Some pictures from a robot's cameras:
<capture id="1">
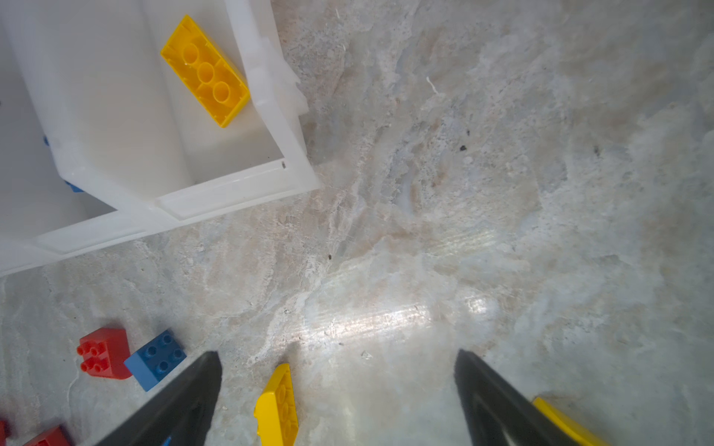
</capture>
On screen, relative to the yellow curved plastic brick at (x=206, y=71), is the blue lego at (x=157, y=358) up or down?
down

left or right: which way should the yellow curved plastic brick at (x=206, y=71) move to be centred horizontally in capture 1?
right

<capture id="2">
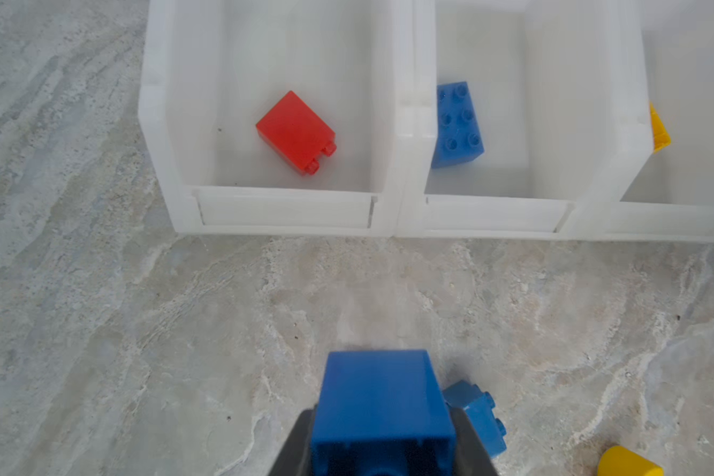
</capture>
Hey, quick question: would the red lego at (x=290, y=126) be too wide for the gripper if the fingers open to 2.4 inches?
No.

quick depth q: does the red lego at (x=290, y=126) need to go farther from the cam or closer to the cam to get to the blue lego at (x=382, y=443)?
closer

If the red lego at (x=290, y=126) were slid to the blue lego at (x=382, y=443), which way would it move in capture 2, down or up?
down

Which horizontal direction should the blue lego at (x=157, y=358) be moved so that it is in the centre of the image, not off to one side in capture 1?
right

